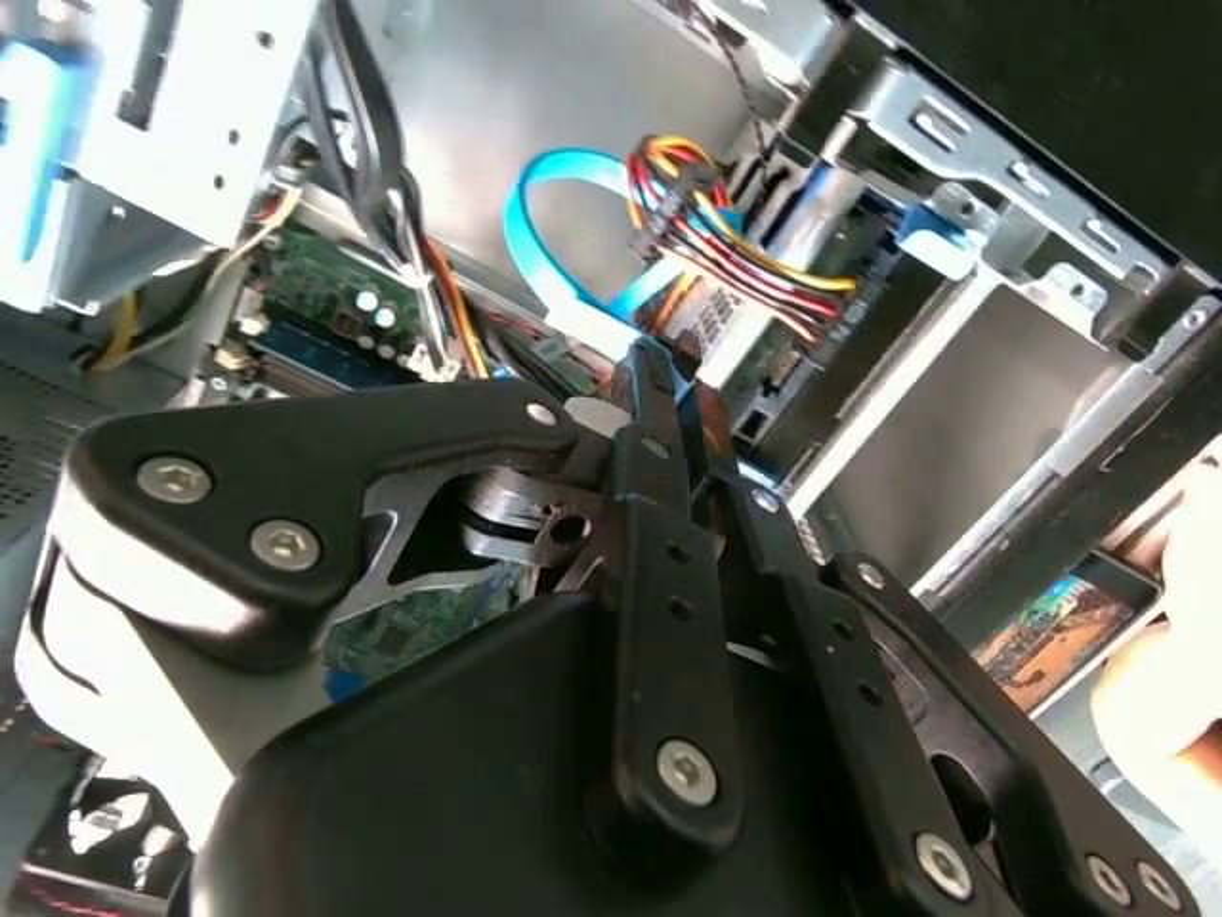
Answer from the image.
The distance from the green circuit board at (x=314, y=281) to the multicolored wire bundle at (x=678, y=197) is 20.4 cm.
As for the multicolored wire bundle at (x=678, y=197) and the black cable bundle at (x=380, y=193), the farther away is the black cable bundle.
